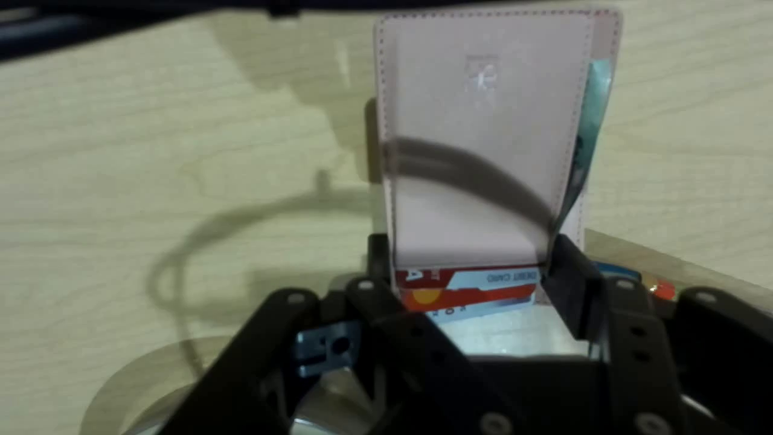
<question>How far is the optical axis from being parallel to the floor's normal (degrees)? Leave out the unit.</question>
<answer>19</answer>
